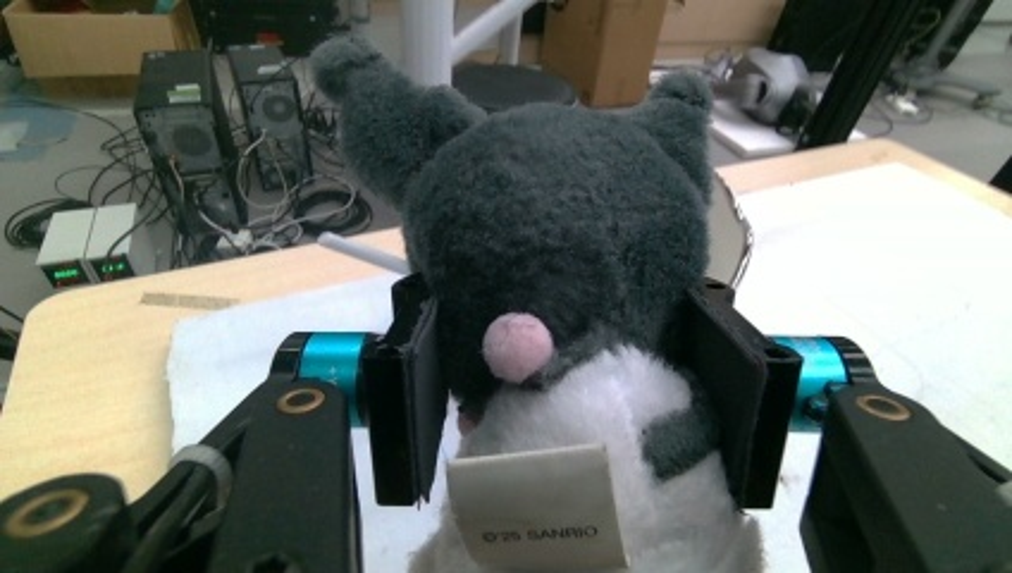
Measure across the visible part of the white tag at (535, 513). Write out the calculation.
Physical span ≈ 2.0 cm
Endpoints: (456, 522), (615, 505)
Apparent span = √((615 − 456)² + (522 − 505)²) = 160 px
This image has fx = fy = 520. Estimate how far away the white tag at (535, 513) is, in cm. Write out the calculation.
Distance = focal length × physical span / apparent span = 520 × 2.0 / 160 = 6.5 cm
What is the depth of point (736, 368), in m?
0.074
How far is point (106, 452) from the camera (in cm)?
28.5
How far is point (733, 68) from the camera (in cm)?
232.3
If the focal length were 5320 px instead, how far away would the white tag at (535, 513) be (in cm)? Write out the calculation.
Distance = focal length × physical span / apparent span = 5320 × 2.0 / 160 = 66.5 cm
